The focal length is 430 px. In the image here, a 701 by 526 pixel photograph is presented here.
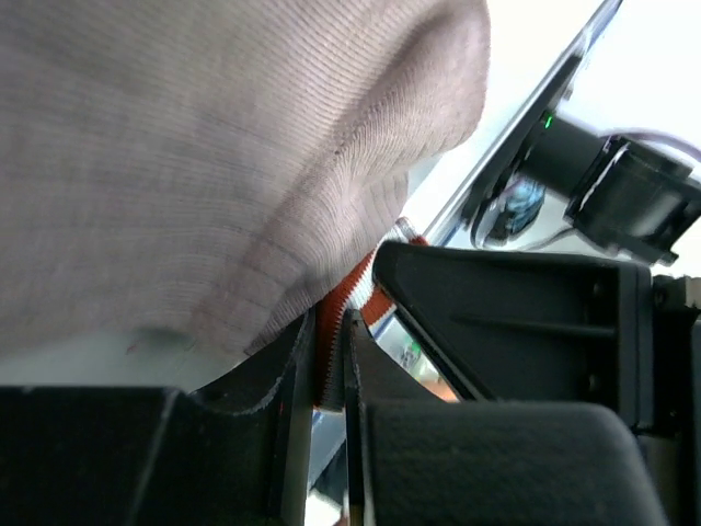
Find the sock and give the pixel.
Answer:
[219,164]

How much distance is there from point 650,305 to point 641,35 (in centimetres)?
57.4

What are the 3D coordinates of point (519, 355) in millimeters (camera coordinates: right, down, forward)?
(55, 29, 138)

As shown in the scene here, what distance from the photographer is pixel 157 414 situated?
0.035 metres

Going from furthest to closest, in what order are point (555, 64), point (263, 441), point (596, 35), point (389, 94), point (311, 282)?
1. point (596, 35)
2. point (555, 64)
3. point (311, 282)
4. point (389, 94)
5. point (263, 441)

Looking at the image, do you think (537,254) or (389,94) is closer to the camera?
(389,94)

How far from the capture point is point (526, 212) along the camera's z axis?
0.863 meters

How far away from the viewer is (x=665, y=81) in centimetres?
55.1

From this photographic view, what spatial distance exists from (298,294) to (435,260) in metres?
0.050

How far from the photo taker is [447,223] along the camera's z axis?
333mm

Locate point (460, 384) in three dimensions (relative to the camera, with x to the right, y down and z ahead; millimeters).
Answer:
(38, 40, 144)

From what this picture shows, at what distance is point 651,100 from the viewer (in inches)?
22.75

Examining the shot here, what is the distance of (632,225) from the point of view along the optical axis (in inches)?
13.35

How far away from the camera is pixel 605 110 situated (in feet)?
2.060

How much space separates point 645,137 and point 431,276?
64.8 centimetres

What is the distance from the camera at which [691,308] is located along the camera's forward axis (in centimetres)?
11.7

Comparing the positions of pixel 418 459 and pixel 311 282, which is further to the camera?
pixel 311 282

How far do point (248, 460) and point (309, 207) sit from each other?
0.075m
